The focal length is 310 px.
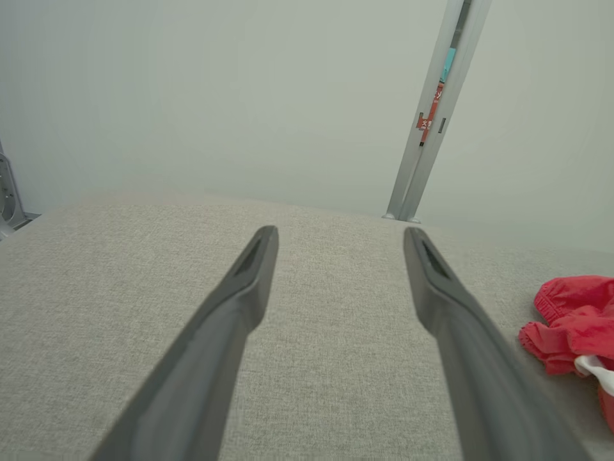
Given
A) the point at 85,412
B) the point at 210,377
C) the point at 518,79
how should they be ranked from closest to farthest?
the point at 210,377, the point at 85,412, the point at 518,79

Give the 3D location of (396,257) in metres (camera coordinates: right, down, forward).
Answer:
(0.113, 0.034, 0.384)

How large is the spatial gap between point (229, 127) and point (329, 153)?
243 millimetres

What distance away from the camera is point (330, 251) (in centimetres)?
37.6

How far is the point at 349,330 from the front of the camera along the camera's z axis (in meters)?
0.276

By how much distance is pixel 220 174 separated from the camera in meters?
0.789

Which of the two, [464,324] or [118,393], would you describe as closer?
[464,324]

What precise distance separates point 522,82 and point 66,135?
1.067 m

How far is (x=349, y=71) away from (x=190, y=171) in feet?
1.472

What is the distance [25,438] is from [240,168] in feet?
2.146

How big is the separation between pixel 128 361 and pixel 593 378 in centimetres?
38.9

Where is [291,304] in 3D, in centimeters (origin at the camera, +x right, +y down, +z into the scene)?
(-1.3, 6.8, 29.4)

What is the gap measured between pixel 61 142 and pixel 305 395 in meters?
0.878

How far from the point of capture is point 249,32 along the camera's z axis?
626mm

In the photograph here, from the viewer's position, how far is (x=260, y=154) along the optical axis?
0.756 m

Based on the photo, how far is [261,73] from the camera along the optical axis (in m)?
0.664

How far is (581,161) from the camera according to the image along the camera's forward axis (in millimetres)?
710

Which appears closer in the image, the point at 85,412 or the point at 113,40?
the point at 85,412

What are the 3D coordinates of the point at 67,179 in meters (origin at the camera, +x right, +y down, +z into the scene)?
(-0.620, -0.132, 0.822)

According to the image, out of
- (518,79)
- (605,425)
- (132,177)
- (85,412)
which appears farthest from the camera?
(132,177)

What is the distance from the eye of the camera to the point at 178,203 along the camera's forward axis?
440mm

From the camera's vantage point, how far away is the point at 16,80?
70.5 centimetres

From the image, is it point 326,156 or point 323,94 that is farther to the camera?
point 326,156
